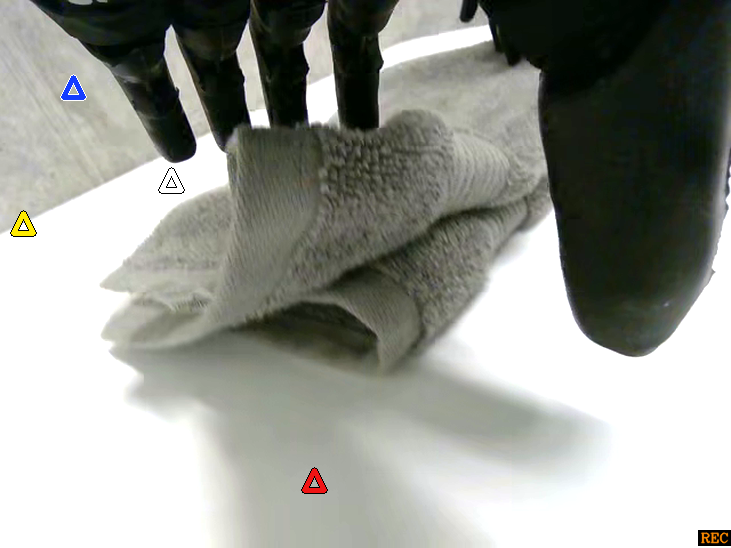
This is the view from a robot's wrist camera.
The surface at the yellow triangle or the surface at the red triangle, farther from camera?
surface at the yellow triangle
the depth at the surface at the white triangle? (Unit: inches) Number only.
21.0
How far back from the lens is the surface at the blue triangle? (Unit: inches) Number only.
23.0
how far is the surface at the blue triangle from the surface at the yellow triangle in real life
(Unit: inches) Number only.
7.5
